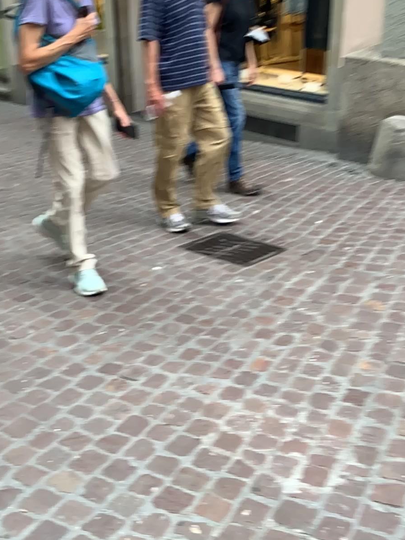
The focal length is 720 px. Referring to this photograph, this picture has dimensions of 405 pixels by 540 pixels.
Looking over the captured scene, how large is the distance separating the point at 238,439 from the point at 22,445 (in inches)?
27.0

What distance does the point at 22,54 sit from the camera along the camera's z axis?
10.3ft

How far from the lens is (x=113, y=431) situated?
7.88 feet

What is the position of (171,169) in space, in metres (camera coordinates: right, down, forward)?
(-0.19, -0.60, 4.22)

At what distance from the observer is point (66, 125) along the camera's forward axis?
10.7 feet

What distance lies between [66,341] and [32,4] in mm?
1466

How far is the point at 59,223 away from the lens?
343cm

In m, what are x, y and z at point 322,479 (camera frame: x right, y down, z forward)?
(0.35, 0.62, 2.15)

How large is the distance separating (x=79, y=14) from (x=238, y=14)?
182 centimetres

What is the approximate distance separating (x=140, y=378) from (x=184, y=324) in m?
0.47

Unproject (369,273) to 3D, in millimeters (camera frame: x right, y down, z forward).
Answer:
(844, 19, 3599)

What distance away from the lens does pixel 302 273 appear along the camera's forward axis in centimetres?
363

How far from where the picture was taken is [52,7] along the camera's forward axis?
3.10m

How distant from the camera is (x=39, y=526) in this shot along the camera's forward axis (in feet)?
6.54

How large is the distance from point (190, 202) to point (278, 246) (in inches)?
36.6

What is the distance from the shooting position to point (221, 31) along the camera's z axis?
4684mm

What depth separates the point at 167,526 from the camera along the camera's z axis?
1.97 metres
